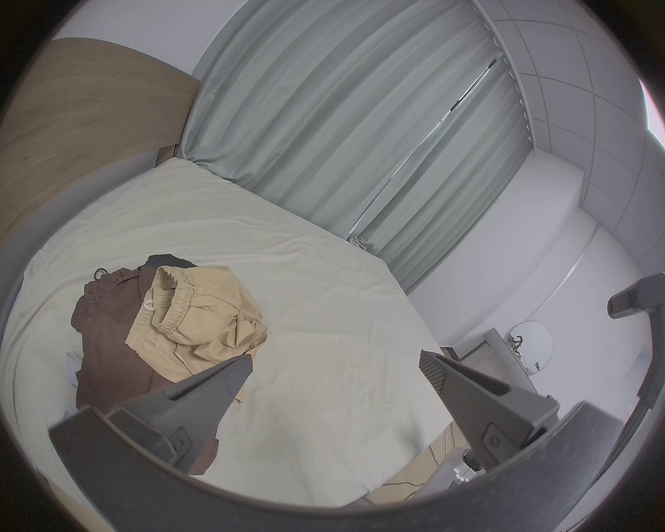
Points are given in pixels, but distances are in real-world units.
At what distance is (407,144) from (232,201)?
50.02 inches

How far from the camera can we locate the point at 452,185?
143.0 cm

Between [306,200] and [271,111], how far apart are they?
65.1cm

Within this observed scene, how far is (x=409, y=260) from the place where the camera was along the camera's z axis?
193.4 centimetres

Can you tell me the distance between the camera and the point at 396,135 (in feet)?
3.53

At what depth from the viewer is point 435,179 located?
132.7 centimetres

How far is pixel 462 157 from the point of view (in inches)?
48.18

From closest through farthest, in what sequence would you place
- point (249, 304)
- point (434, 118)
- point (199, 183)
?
point (249, 304) < point (199, 183) < point (434, 118)

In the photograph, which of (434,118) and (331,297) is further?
(434,118)

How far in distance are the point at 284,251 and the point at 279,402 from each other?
2.032 feet

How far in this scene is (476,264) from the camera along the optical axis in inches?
70.68

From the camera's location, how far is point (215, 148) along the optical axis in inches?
33.74

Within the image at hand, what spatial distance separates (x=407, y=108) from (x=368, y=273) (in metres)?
1.24

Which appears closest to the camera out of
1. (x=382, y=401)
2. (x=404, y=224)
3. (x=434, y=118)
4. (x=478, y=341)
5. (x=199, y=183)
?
(x=382, y=401)

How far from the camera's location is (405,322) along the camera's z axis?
1.06m

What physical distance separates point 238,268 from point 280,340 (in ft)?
0.91

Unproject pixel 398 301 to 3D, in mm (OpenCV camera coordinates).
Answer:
(489, 256, 1268)

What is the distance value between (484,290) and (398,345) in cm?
173.5

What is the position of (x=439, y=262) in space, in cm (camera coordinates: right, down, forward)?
(137.0, -4.7, 209.9)

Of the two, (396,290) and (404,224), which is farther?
(404,224)

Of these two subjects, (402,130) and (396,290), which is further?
(396,290)

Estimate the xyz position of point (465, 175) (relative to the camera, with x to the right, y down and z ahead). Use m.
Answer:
(1.286, -0.879, 1.372)

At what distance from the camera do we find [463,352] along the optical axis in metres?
1.94
